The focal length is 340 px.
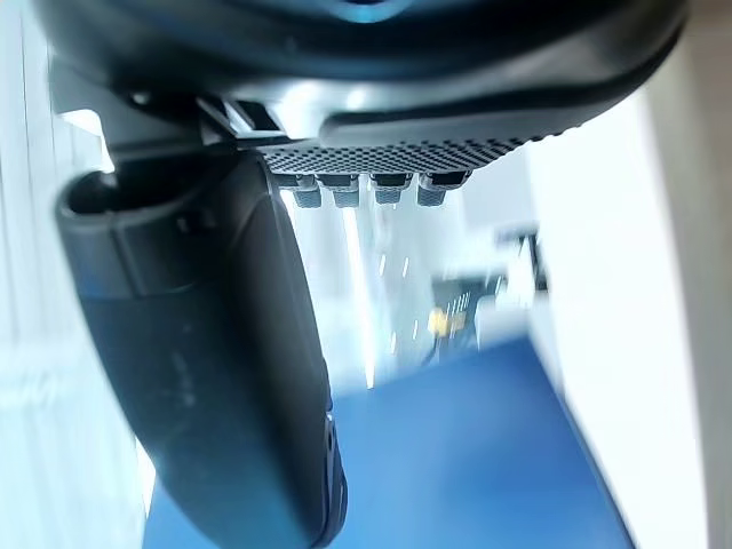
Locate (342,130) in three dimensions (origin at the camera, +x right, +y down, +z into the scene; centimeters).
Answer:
(-0.5, -2.6, 6.1)

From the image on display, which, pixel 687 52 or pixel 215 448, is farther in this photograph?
pixel 687 52

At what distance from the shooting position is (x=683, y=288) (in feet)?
0.526

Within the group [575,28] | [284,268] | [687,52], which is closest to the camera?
[575,28]

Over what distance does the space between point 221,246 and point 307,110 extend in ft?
0.084

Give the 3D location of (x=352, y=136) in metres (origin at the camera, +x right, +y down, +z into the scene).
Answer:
(-0.004, -0.026, 0.063)

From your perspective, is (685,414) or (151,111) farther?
(685,414)

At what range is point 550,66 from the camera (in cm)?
4.9

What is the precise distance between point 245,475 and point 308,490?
1.7 centimetres

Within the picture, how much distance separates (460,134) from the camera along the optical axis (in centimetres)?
6.5

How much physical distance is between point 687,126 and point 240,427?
0.212 metres

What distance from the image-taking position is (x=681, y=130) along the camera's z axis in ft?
0.508

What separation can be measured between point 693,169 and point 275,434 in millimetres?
201

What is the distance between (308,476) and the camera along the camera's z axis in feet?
0.250

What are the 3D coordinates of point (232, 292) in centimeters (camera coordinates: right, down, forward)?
(-2.1, 0.2, 5.3)

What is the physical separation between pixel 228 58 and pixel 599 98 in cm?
5.7

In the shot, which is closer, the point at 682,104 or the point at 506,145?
the point at 506,145

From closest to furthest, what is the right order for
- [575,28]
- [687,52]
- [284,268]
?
[575,28] → [284,268] → [687,52]

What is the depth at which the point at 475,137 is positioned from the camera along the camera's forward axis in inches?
2.62

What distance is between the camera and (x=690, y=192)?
0.509 feet

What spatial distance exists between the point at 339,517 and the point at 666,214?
18.8 centimetres

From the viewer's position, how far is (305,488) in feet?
0.249

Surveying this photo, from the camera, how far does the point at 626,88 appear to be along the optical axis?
58 mm
